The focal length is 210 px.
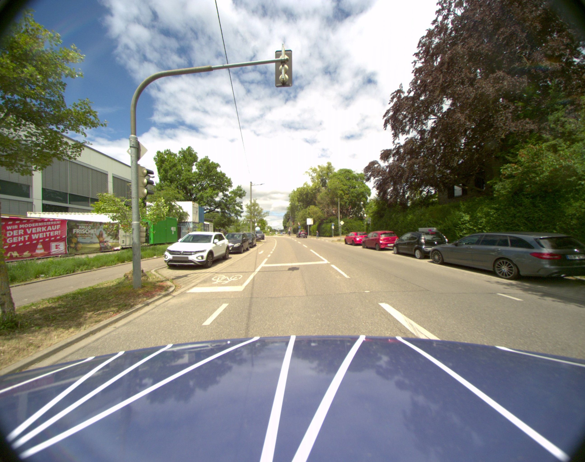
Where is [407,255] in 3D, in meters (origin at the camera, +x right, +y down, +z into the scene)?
(7.04, 1.36, 12.77)

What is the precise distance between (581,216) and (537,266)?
193 inches

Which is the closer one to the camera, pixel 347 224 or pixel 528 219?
pixel 528 219

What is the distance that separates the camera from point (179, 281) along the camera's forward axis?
701 cm

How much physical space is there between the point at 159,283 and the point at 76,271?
12.0 feet

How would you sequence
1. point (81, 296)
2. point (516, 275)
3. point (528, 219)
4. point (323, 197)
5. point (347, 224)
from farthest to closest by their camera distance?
1. point (323, 197)
2. point (347, 224)
3. point (528, 219)
4. point (516, 275)
5. point (81, 296)

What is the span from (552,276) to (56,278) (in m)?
14.3

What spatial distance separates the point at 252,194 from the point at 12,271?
25.3 m

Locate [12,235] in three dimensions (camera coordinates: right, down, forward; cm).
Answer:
(-1267, 11, 924)

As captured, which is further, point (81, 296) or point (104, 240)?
point (104, 240)

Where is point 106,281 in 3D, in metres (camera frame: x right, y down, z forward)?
(-6.14, 1.57, 6.75)

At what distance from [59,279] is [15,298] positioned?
178cm

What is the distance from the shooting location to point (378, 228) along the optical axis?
24.2m

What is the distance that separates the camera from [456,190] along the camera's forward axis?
24.1 m

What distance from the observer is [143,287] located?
599 centimetres

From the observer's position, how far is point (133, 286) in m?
5.92

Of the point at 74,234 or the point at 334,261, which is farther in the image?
the point at 74,234

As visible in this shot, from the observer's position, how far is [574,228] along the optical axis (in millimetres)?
7846

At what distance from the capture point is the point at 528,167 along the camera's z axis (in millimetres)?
9098

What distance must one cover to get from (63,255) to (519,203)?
2359 cm

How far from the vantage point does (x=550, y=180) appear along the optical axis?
818cm

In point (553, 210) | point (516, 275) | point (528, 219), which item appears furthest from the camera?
point (528, 219)

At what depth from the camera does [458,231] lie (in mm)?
12883
